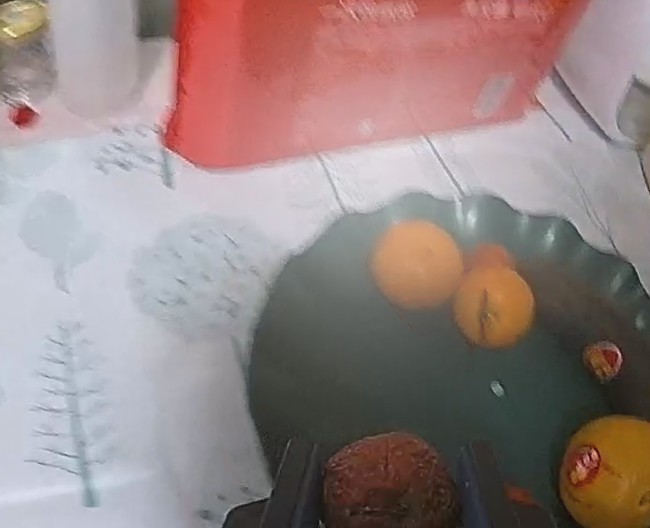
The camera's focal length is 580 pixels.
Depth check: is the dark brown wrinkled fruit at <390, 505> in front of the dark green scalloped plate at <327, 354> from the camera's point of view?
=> yes
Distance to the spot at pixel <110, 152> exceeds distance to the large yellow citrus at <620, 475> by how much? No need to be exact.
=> 16 cm
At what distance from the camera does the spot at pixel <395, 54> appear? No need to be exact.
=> 31 cm
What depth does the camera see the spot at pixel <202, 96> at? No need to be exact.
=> 30 cm
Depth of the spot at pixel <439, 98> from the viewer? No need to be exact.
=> 37 cm
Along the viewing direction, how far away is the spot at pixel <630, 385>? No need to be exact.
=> 25 cm
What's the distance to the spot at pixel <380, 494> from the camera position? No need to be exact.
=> 10 cm
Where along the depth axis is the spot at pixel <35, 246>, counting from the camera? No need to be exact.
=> 30 cm
